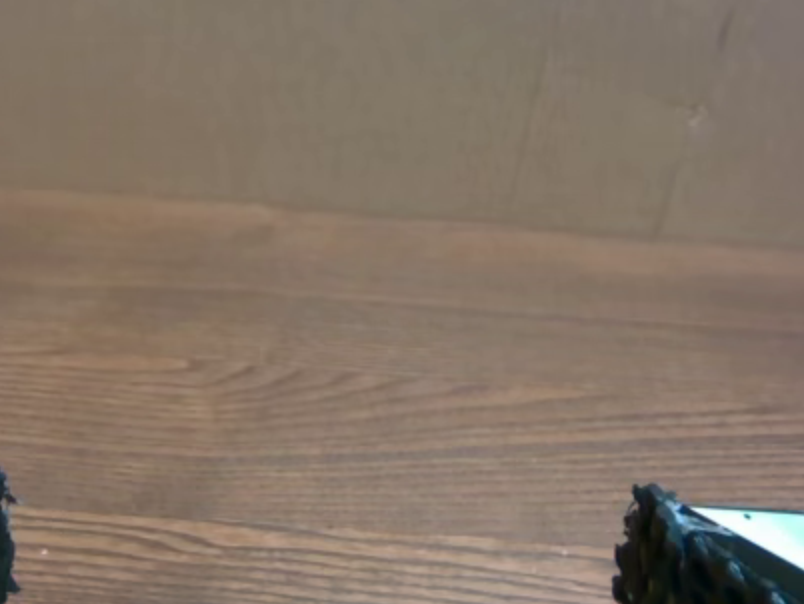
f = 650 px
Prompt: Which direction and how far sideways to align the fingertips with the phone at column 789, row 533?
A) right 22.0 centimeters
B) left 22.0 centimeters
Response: A

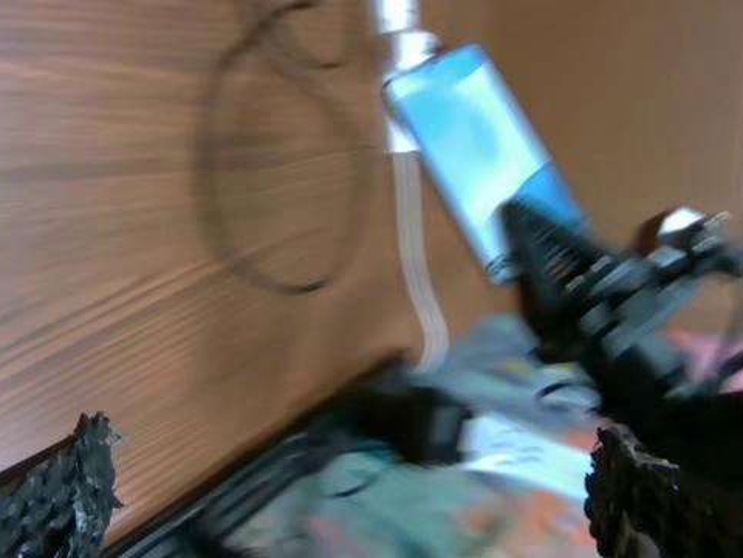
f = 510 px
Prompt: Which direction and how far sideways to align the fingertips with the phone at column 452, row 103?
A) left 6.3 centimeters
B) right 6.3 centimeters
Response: B

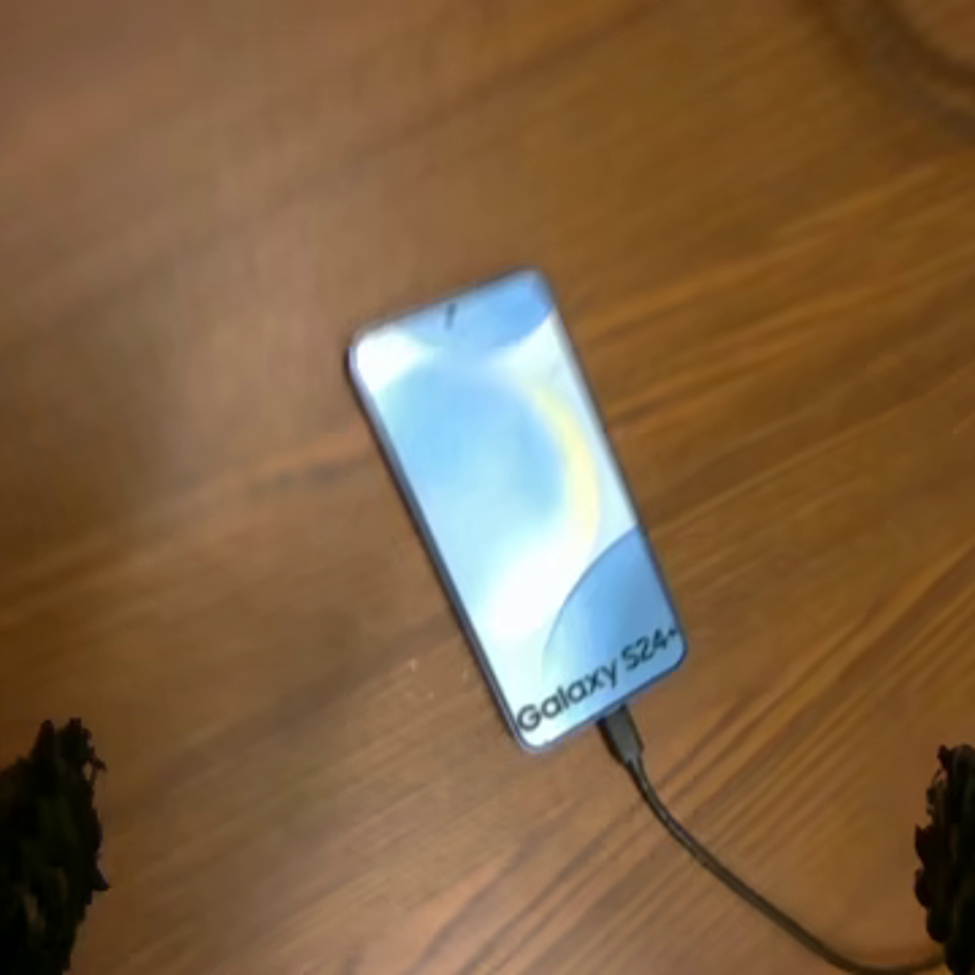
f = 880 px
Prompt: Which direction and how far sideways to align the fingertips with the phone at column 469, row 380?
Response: Left 1.7 centimeters

